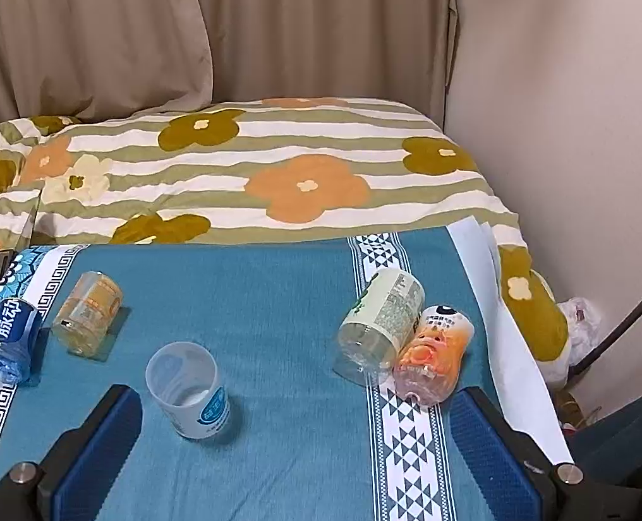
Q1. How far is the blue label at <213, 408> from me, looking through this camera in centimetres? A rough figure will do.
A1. 29

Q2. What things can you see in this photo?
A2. I can see a clear plastic cup, several plastic containers with printed labels, a blue-teal tablecloth, a striped floral fabric, a taupe curtain, a plain wall and two gripper fingers.

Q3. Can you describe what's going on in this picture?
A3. A two-fingered gripper with dark blue pads reaches over a table covered with a blue-teal cloth, where several clear plastic containers with printed labels and a clear cup are scattered. Behind the table is a striped fabric surface with large flowers in orange, mustard and cream. A taupe curtain hangs at the back, next to a plain pale wall.

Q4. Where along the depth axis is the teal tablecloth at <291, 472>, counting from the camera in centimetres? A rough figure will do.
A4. 29

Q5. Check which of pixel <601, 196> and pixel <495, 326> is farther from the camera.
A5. pixel <601, 196>

